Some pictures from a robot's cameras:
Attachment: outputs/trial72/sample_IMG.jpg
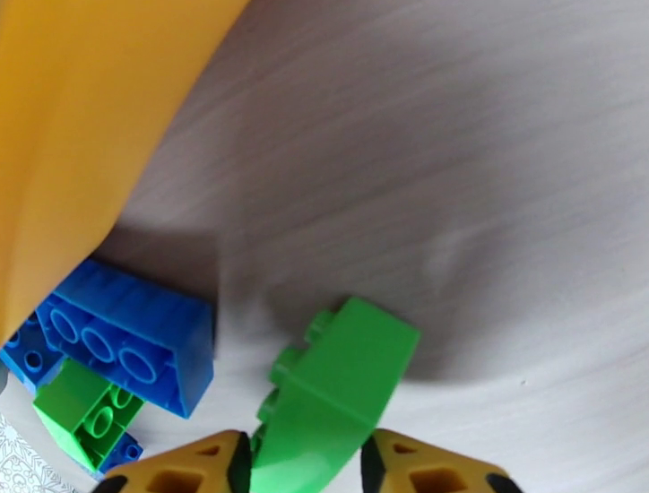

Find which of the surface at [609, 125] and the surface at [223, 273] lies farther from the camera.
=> the surface at [223, 273]
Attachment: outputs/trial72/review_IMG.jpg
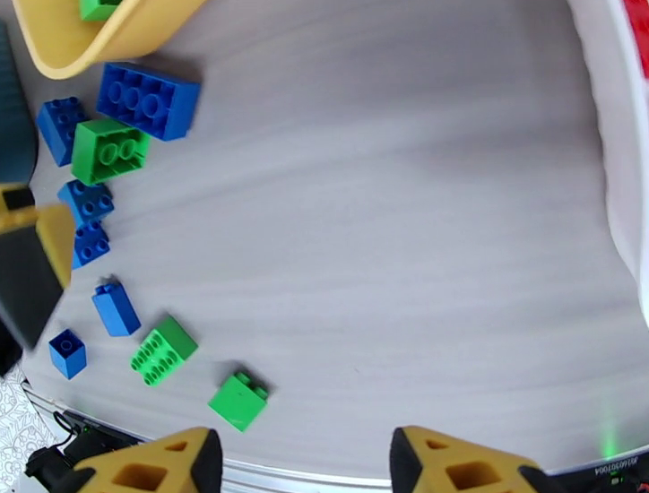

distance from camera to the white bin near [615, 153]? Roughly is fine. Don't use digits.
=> thirteen centimetres
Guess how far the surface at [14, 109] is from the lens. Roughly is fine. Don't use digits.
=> twenty-two centimetres
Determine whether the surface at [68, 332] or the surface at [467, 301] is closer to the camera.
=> the surface at [467, 301]
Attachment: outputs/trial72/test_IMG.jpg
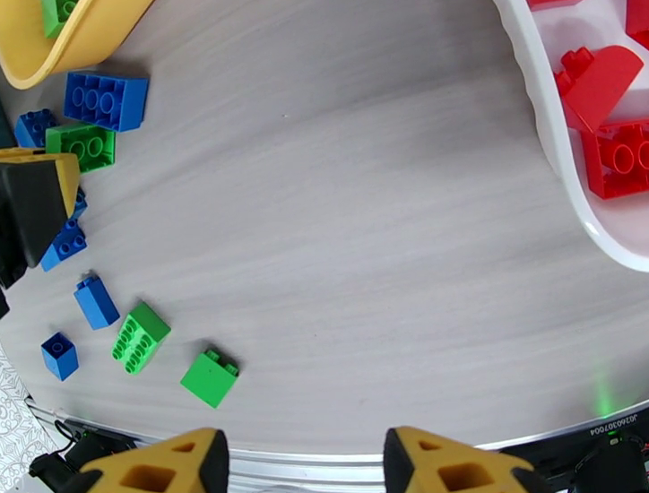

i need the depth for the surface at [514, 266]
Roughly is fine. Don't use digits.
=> seventeen centimetres
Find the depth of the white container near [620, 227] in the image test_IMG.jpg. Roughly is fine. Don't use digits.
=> eleven centimetres
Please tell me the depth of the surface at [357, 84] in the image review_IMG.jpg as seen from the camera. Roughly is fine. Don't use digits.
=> sixteen centimetres
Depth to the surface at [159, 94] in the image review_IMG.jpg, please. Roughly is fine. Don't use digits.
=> seventeen centimetres
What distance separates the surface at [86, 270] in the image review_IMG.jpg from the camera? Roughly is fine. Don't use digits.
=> twenty-seven centimetres
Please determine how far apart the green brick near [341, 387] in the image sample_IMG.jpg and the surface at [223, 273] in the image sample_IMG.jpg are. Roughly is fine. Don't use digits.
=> four centimetres
